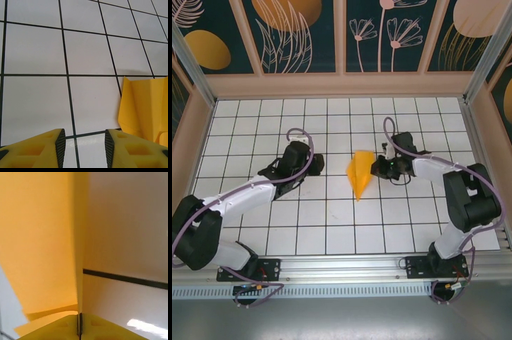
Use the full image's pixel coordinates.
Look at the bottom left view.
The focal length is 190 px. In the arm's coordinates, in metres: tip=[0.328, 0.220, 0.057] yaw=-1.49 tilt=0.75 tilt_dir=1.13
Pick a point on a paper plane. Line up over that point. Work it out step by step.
Paper plane: at (32, 228)
Spot straight below the gripper: (121, 299)
Offset right in the image ≈ -0.026 m
Offset up in the image ≈ 0.047 m
Image right, in the arm's axes = (cos(yaw), sin(yaw)) = (cos(-1.49), sin(-1.49)) = (0.081, -0.997)
Image up, in the arm's axes = (-sin(yaw), cos(yaw)) = (0.997, 0.081)
Move = offset right · image right + offset up · image up = -0.026 · (0.081, -0.997) + 0.047 · (0.997, 0.081) = (0.045, 0.030) m
Target = tip + move = (0.328, 0.220) + (0.045, 0.030) = (0.373, 0.250) m
Length of the move = √(0.045² + 0.030²) = 0.054 m
Lined up before the move (within 0.02 m)? 0.054 ≥ 0.02, so no
